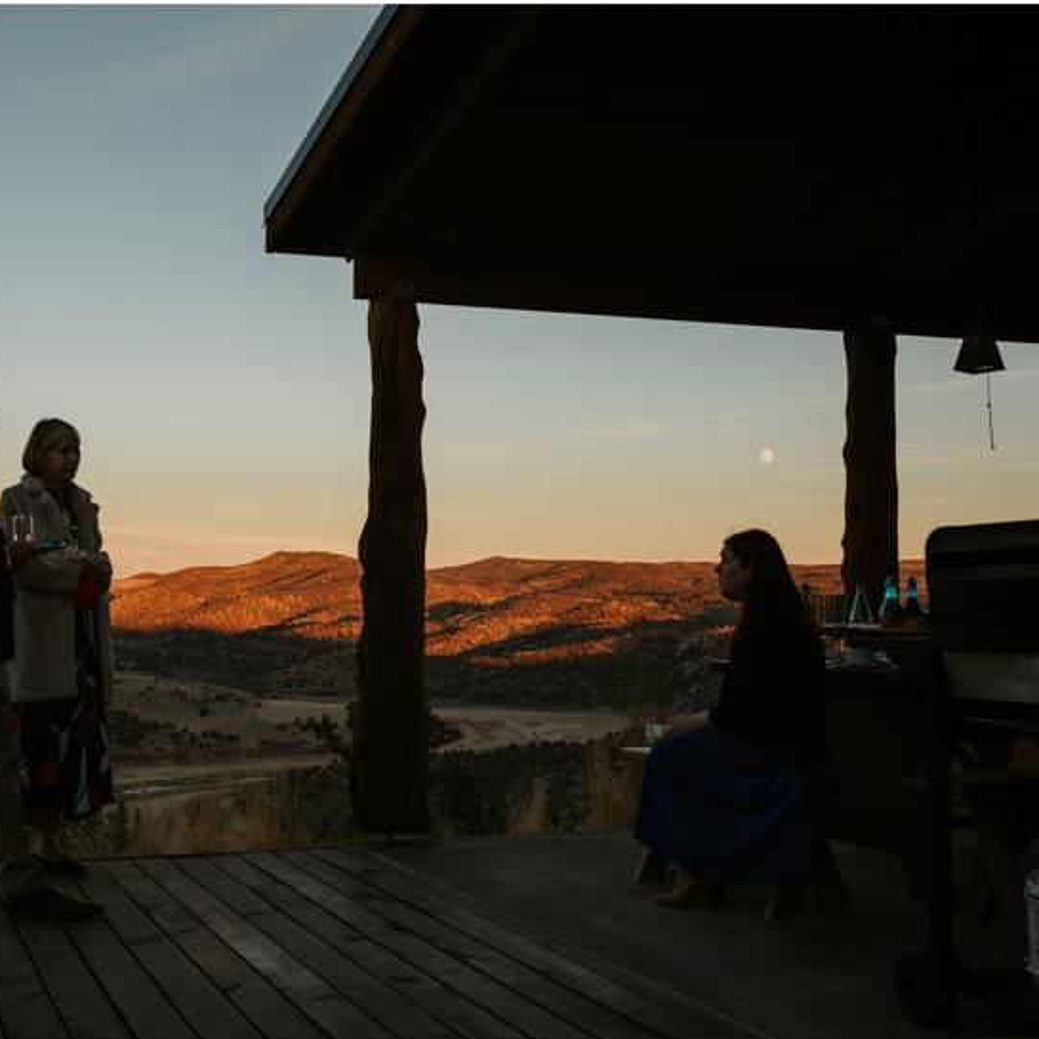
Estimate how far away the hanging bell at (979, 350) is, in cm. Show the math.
Opposite edges: (953, 365), (1005, 365)
True span: about 26.9 cm
Span in pixels = 1005 - 953 = 52 px
Focal length: about 1300 px
Distance = focal length * true span / span in pixels = 1300 * 26.9 / 52 = 672.5 cm
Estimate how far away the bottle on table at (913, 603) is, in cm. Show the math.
Opposite edges: (907, 577), (917, 625)
True span: about 23.0 cm
Span in pixels = sqrt((917 - 907)^2 + (625 - 577)^2) = 49 px
Distance = focal length * true span / span in pixels = 1300 * 23.0 / 49 = 610.2 cm
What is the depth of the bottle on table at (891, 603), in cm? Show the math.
Opposite edges: (896, 576), (885, 625)
True span: about 23.6 cm
Span in pixels = sqrt((896 - 885)^2 + (625 - 576)^2) = 50 px
Distance = focal length * true span / span in pixels = 1300 * 23.6 / 50 = 613.6 cm
